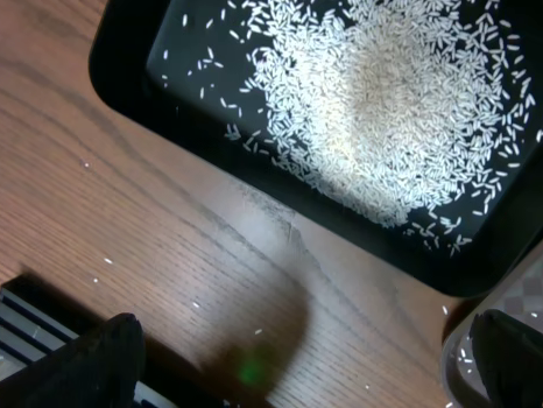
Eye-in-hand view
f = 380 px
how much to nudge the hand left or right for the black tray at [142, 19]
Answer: 10.1 centimetres left
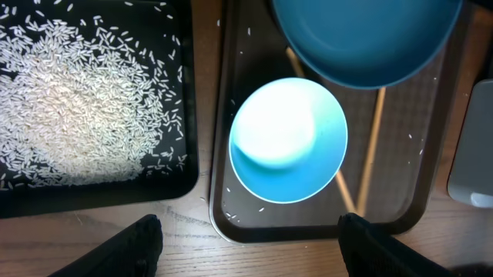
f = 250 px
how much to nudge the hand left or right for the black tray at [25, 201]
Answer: 19.5 centimetres left
